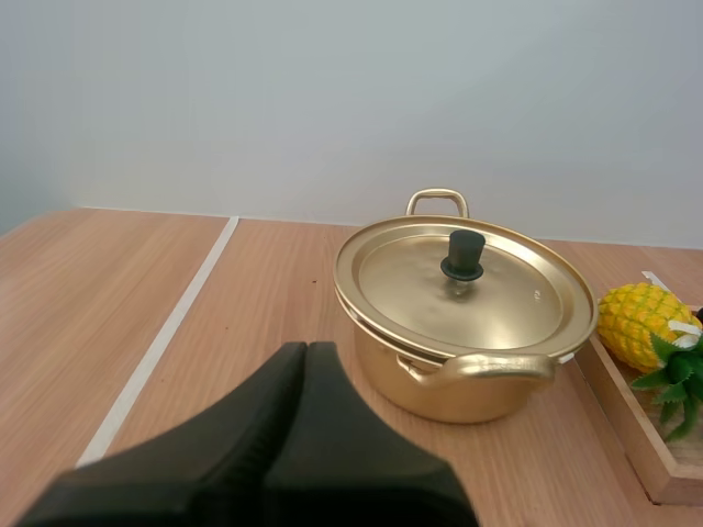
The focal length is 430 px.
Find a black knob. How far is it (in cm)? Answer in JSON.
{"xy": [462, 254], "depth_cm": 27.3}
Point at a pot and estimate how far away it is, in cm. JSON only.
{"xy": [467, 340], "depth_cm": 23.9}
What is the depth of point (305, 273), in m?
0.411
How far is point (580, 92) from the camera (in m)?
0.411
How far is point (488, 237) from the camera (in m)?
0.345
